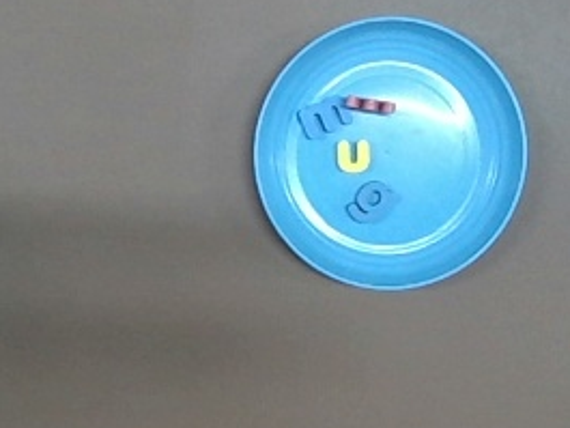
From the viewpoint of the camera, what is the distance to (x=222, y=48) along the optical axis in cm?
62.1

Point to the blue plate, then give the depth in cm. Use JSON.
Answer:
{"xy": [457, 170], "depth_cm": 61.6}

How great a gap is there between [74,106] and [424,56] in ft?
0.865

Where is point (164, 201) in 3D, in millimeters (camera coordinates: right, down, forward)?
(-91, -10, 636)

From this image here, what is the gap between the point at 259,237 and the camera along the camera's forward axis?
0.636 m

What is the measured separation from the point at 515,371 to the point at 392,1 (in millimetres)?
297

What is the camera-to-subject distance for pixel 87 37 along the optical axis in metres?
0.625

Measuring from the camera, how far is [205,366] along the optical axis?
0.649 meters

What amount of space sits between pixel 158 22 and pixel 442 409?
1.201ft

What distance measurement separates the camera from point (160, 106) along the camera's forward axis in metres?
0.628

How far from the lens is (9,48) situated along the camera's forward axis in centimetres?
62.8

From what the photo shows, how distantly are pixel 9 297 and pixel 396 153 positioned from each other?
0.317 metres

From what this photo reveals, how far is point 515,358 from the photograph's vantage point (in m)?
0.637

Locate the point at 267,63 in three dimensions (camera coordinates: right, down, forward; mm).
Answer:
(-12, -112, 621)

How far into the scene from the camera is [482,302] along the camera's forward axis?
0.634m
